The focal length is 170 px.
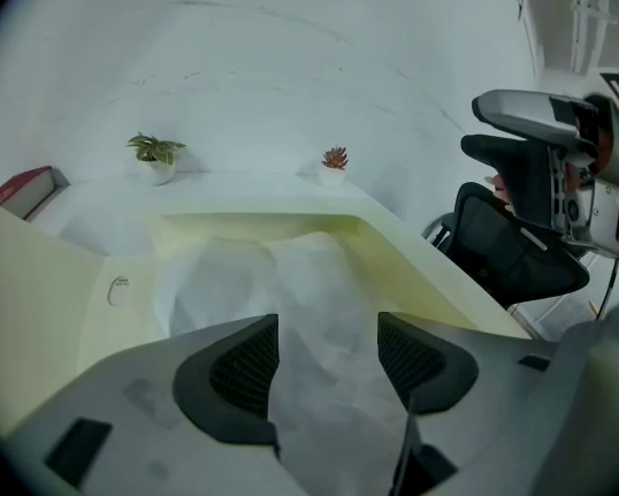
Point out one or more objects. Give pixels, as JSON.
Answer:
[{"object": "sheet", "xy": [304, 283]}]

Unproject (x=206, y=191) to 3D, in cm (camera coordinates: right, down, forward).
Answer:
(-16.6, -8.6, 25.0)

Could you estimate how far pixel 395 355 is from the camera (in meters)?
0.075

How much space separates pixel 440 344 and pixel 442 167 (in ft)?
2.633

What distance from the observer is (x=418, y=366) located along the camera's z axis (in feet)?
0.189

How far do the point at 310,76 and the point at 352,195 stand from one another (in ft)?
0.846

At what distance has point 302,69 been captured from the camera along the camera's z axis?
22.5 cm

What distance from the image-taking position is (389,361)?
0.262 ft

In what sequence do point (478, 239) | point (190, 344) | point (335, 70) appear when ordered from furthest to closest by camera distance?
point (478, 239) > point (335, 70) > point (190, 344)

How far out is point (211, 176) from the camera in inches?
11.32

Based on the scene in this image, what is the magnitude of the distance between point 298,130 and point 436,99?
46.4 centimetres

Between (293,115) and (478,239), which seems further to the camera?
(478,239)

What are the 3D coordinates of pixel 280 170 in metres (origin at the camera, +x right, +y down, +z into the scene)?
(-0.067, -0.169, 0.360)

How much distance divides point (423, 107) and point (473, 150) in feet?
1.370

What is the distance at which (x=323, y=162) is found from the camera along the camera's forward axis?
330 mm

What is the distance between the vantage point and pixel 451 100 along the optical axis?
1.142 feet

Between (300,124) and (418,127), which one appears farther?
(418,127)

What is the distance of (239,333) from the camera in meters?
0.075
